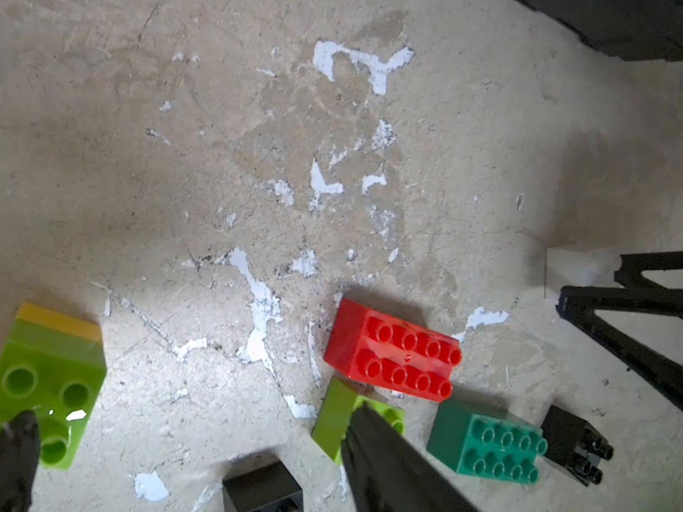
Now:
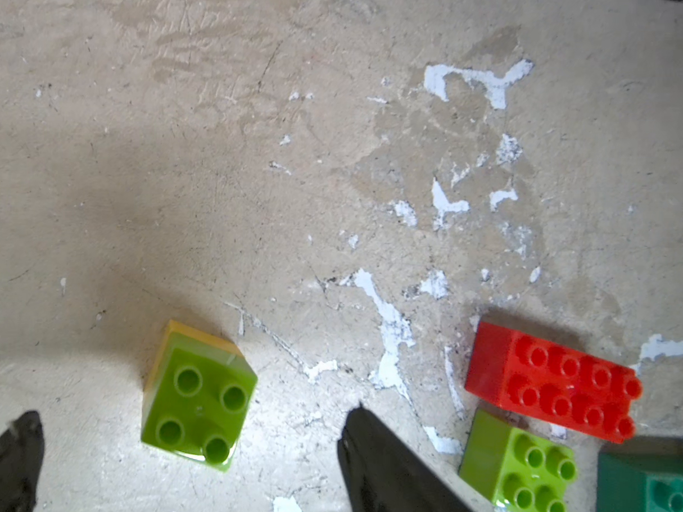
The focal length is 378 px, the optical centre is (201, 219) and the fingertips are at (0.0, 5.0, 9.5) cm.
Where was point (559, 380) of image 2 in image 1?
[399, 353]
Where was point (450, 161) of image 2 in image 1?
[330, 142]
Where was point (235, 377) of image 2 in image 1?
[80, 372]
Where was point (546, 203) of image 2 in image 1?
[410, 189]
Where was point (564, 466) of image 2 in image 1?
[395, 425]
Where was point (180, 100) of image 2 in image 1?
[40, 45]
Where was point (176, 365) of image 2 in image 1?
[7, 364]
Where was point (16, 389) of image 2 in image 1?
out of view
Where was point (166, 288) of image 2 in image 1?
[19, 266]
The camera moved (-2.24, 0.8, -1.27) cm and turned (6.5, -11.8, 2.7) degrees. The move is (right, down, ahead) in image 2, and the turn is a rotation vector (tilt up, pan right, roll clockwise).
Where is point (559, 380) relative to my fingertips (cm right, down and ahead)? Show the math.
Match in image 1: (399, 353)
Lens distortion: small
With the camera's turn undone = (399, 353) rotated by (-6.5, 11.8, -2.7) degrees = (536, 415)
Shift in y = 415 - 380 = 35 px
Pixels from centre = 415 - 219 = 196 px
Depth = (focal length · move down - pixels from centre · move ahead) / shift = (378 · 0.8 - 196 · (-1.27)) / 35 = (302.4 - (-248.92)) / 35 = 551.32 / 35 = 15.8 cm
Right of the camera ≈ 15.0 cm
Down from the camera ≈ 6.3 cm
From the fingertips = (right, down, depth) - fingertips = (15.0, 6.3, 15.8) - (0.0, 5.0, 9.5) = (15.0, 1.3, 6.3) cm
Between the fingers? no
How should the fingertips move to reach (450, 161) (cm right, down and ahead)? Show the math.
Match in image 1: (330, 142)
Lens distortion: small
With the camera's turn undone = (330, 142) rotated by (-6.5, 11.8, -2.7) degrees = (418, 172)
Shift in x = 418 - 450 = -32 px
Pixels from centre = 418 - 201 = 217 px
Depth = (focal length · move right - pixels from centre · move ahead) / shift = (378 · (-2.24) - 217 · (-1.27)) / (-32) = (-846.72 - (-275.59)) / (-32) = -571.13 / (-32) = 17.8 cm
Right of the camera ≈ 11.8 cm
Down from the camera ≈ -2.6 cm
From the fingertips = (right, down, depth) - fingertips = (11.8, -2.6, 17.8) - (0.0, 5.0, 9.5) = (11.8, -7.6, 8.3) cm
Between the fingers? no
